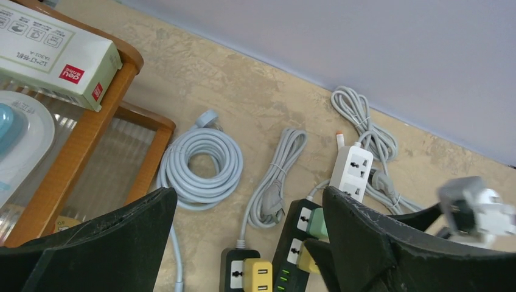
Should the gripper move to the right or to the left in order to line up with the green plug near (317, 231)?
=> right
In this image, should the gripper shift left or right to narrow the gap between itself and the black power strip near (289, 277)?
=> right
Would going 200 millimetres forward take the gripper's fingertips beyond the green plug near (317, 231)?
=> yes
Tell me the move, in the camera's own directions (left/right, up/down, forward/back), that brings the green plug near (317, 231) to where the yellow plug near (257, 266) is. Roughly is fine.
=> left 86 millimetres, down 22 millimetres and back 61 millimetres
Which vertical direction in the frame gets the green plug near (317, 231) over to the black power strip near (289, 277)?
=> down
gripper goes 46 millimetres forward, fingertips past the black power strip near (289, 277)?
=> yes
